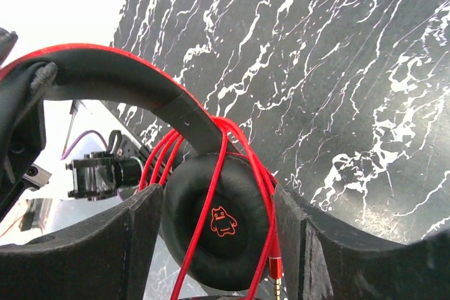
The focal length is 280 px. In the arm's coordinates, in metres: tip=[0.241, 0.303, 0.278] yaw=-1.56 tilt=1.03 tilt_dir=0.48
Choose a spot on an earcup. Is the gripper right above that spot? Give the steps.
Earcup: pixel (226, 257)
Going straight down, the gripper lands at: (248, 185)
Error right in the picture ≈ -0.022 m
Error up in the picture ≈ -0.051 m
Picture right, in the arm's axes = (cos(yaw), sin(yaw)) = (cos(-1.56), sin(-1.56)) = (0.011, -1.000)
Picture up, in the arm's axes = (-sin(yaw), cos(yaw)) = (1.000, 0.011)
Move = error right × picture right + error up × picture up = -0.022 × (0.011, -1.000) + (-0.051) × (1.000, 0.011) = (-0.051, 0.021) m
Goal = tip + move = (0.241, 0.303) + (-0.051, 0.021) = (0.190, 0.324) m
Distance to move = √((-0.051)² + 0.021²) = 0.055 m
Lined up (within 0.02 m)? 0.055 ≥ 0.02, so no
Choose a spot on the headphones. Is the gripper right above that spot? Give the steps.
Headphones: pixel (102, 73)
Going straight down, the gripper lands at: (248, 185)
Error right in the picture ≈ -0.029 m
Error up in the picture ≈ 0.057 m
Picture right, in the arm's axes = (cos(yaw), sin(yaw)) = (cos(-1.56), sin(-1.56)) = (0.011, -1.000)
Picture up, in the arm's axes = (-sin(yaw), cos(yaw)) = (1.000, 0.011)
Move = error right × picture right + error up × picture up = -0.029 × (0.011, -1.000) + 0.057 × (1.000, 0.011) = (0.057, 0.030) m
Goal = tip + move = (0.241, 0.303) + (0.057, 0.030) = (0.298, 0.333) m
Distance to move = √(0.057² + 0.030²) = 0.064 m
Lined up (within 0.02 m)? 0.064 ≥ 0.02, so no
